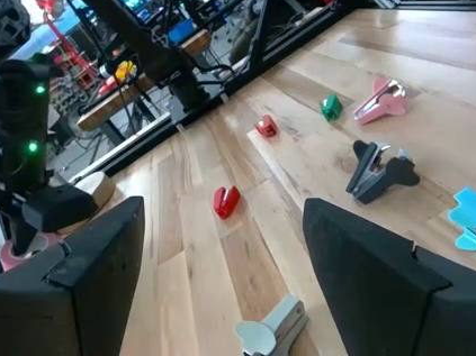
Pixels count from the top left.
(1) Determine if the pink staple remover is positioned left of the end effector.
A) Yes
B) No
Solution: B
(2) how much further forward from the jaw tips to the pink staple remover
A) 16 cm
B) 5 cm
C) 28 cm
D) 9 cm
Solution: C
